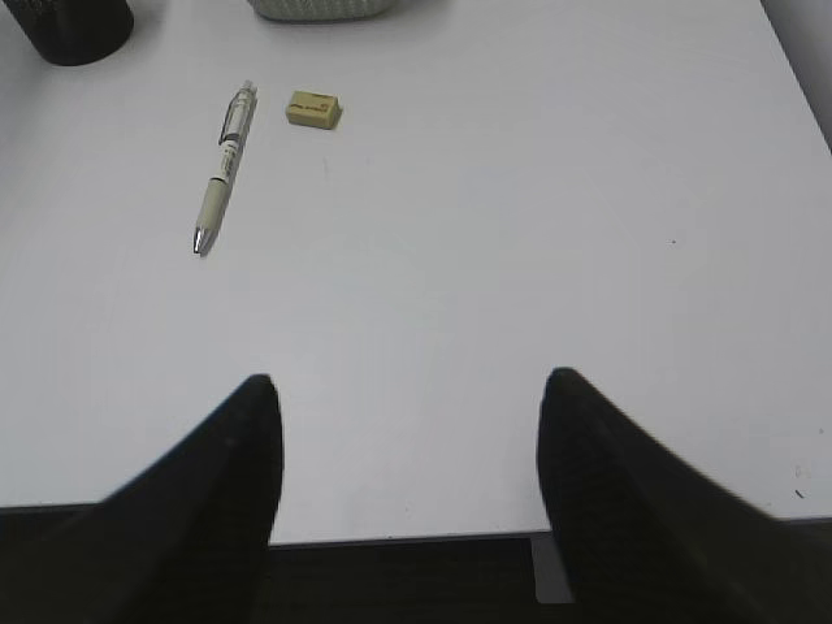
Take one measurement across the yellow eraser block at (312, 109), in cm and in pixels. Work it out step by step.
Actual size: about 3.4 cm
Endpoints: (289, 106), (339, 114)
Apparent size = sqrt((339 - 289)^2 + (114 - 106)^2) = 51 px
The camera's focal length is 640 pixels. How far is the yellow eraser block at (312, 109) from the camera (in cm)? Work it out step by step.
Depth = focal length * actual size / apparent size = 640 * 3.4 / 51 = 42.7 cm
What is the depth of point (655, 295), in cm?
35.3
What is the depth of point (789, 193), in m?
0.38
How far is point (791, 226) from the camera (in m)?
0.37
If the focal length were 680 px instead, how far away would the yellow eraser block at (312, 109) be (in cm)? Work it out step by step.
Depth = focal length * actual size / apparent size = 680 * 3.4 / 51 = 45.3 cm
